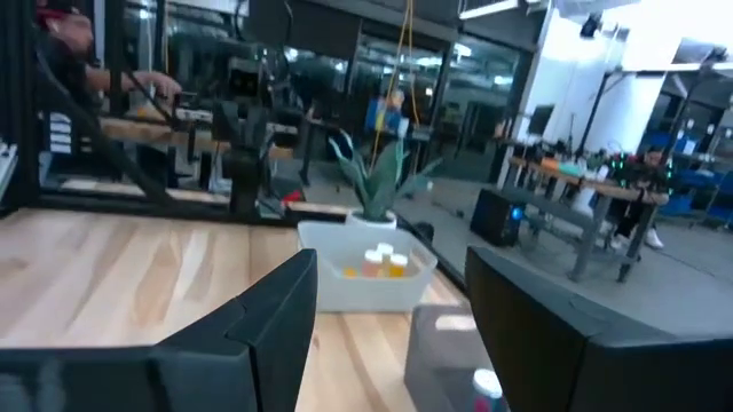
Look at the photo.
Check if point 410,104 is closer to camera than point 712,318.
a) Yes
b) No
b)

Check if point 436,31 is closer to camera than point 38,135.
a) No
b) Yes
a)

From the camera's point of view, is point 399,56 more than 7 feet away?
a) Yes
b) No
a)

